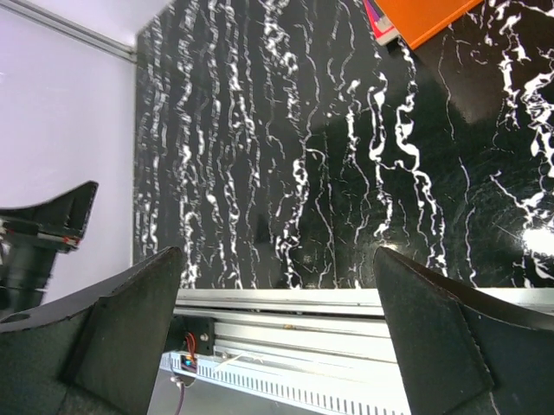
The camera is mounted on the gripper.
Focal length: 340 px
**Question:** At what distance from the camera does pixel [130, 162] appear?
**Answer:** Looks like 90.4 cm.

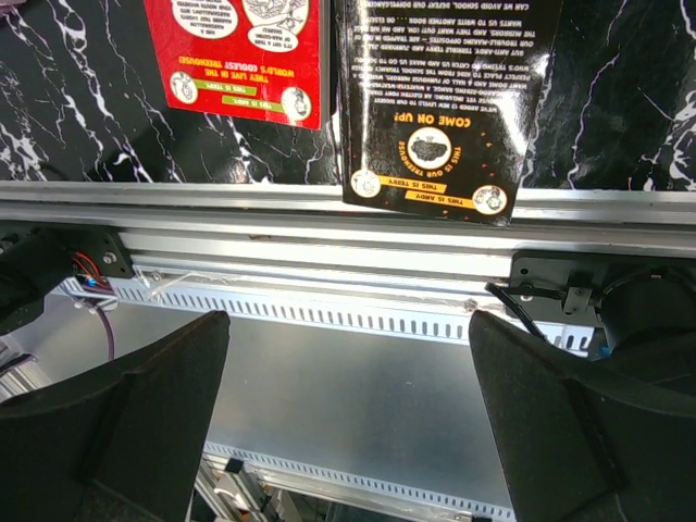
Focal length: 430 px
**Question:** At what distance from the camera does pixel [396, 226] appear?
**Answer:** Looks like 36.7 cm.

